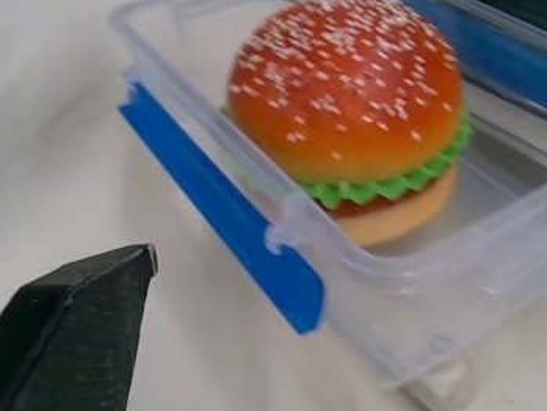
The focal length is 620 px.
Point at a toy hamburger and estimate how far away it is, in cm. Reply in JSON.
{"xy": [345, 87], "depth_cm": 21.7}
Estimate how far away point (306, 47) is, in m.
0.227
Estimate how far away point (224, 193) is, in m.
0.216
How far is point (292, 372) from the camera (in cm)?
24.1
